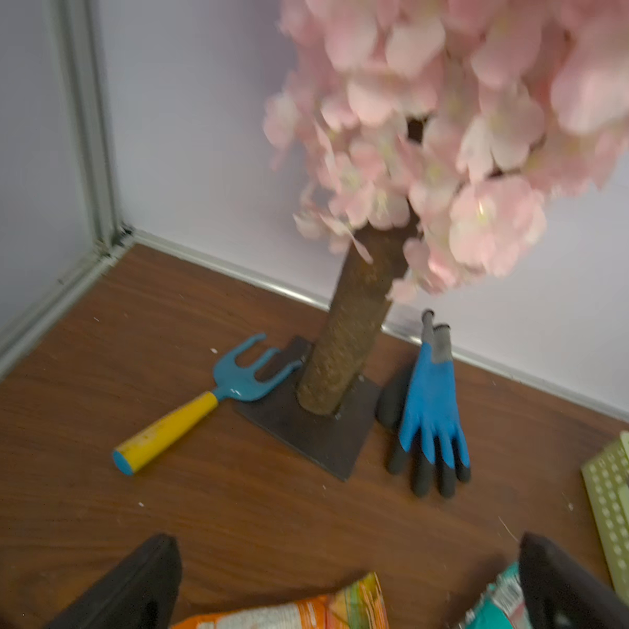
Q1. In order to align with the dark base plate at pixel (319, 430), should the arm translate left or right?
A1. left

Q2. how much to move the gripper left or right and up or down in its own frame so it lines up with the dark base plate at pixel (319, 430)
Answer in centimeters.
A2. left by 2.8 cm, down by 18.3 cm

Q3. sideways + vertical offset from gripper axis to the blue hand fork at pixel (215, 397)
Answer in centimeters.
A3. left by 13.8 cm, down by 13.3 cm

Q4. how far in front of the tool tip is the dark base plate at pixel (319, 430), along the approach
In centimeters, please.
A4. about 25.9 cm

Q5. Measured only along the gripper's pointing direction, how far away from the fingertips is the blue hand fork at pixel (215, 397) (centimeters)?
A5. about 25.2 cm

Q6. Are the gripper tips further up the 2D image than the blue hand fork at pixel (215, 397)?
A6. no

